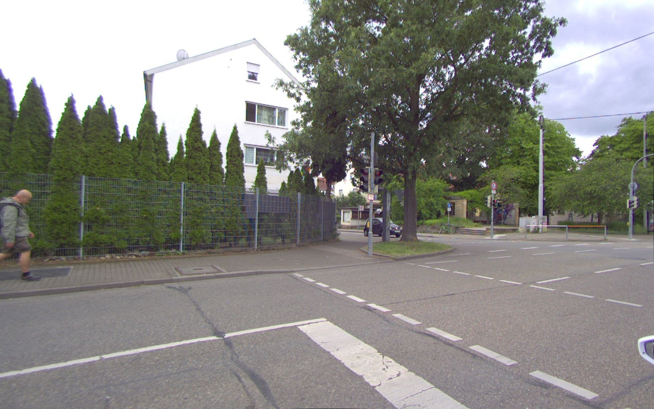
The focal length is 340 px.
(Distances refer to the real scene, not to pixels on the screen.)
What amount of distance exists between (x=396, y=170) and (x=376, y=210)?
34018 millimetres

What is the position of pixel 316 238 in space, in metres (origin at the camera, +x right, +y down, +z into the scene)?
(-0.59, 1.39, 15.40)

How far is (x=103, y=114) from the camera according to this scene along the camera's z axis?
9.23 metres

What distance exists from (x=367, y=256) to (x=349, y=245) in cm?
296

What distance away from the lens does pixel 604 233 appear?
2641 centimetres

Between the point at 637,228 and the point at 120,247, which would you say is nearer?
the point at 120,247

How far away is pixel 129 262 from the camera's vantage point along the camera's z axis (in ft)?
26.8

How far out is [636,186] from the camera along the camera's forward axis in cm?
2653

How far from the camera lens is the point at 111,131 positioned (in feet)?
30.5

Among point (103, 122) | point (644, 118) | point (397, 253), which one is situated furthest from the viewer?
point (644, 118)

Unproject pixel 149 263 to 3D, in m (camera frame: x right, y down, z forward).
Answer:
(-4.44, 1.34, 8.27)

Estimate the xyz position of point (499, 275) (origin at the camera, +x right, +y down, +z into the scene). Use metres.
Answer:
(4.18, 1.61, 8.24)

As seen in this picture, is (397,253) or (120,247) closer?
(120,247)

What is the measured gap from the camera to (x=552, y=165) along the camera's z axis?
137 ft

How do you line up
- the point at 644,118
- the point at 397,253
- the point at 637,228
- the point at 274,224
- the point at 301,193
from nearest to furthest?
the point at 397,253, the point at 274,224, the point at 301,193, the point at 637,228, the point at 644,118

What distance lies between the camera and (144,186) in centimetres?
963

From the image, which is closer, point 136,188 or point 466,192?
point 136,188

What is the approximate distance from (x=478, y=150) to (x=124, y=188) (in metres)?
40.8

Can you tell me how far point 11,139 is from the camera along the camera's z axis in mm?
8116

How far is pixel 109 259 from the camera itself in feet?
27.9

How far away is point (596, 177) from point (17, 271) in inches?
1435

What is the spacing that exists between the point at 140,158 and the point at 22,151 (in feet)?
8.21

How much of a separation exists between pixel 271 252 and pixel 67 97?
6.85 m
